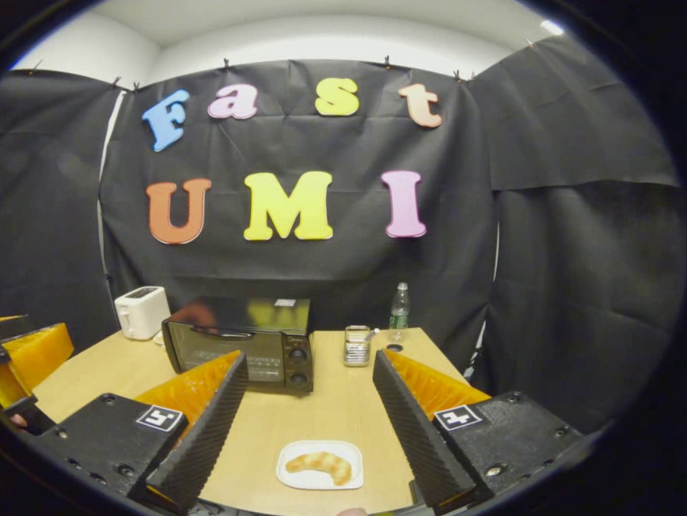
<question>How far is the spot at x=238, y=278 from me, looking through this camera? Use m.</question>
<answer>Approx. 0.95m</answer>
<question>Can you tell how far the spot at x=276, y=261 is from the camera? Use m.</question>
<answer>Approx. 0.98m</answer>
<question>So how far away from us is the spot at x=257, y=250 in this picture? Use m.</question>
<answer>Approx. 0.97m</answer>
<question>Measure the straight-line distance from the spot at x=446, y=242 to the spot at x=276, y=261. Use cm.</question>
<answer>Approx. 73cm</answer>
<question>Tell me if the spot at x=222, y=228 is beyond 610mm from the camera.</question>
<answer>Yes</answer>
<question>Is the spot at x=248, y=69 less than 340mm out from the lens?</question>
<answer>No</answer>
